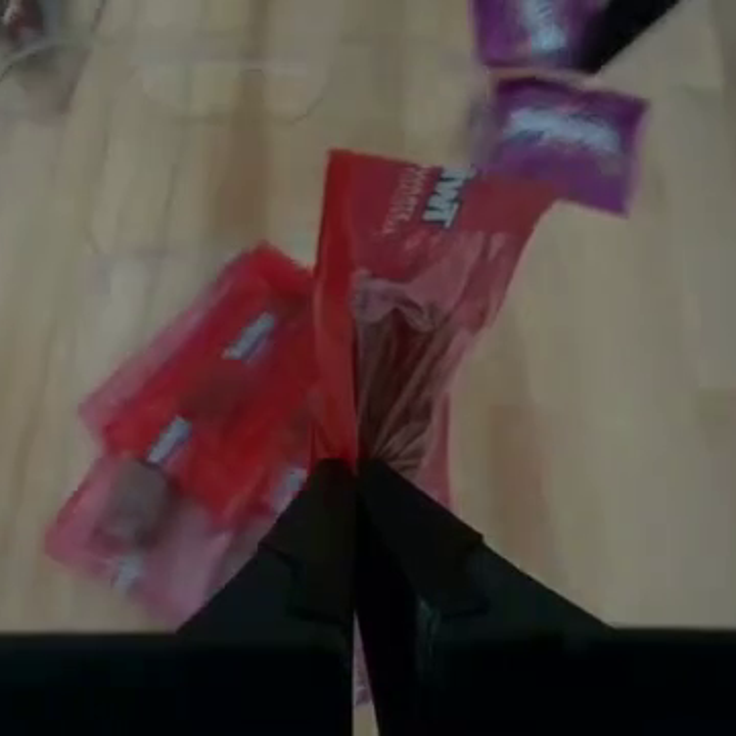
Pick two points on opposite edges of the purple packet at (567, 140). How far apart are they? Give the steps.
Real size ~ 7.8 cm
Edges: (492, 122), (635, 157)
Apparent size = sqrt((635 - 492)**2 + (157 - 122)**2) = 147 px
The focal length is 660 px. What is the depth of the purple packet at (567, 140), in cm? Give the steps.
Distance = focal length * real size / apparent size = 660 * 7.8 / 147 = 35.0 cm
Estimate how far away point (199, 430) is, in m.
0.255
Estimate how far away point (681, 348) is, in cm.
30.7
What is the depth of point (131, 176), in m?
0.330
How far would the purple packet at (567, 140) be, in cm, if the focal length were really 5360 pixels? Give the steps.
Distance = focal length * real size / apparent size = 5360 * 7.8 / 147 = 284.4 cm
